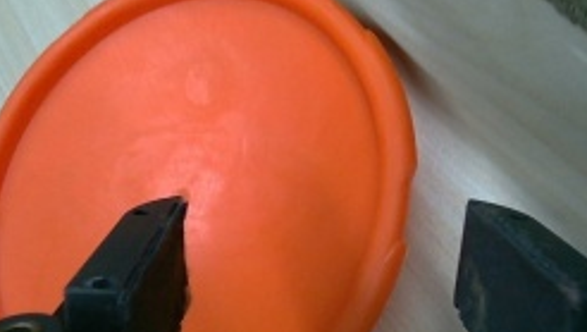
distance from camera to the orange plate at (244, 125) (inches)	6.1
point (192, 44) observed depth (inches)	6.6
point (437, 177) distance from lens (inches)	5.6
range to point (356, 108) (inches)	5.4
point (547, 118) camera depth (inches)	5.4
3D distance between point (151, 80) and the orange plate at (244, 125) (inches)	1.6
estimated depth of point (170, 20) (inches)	6.8
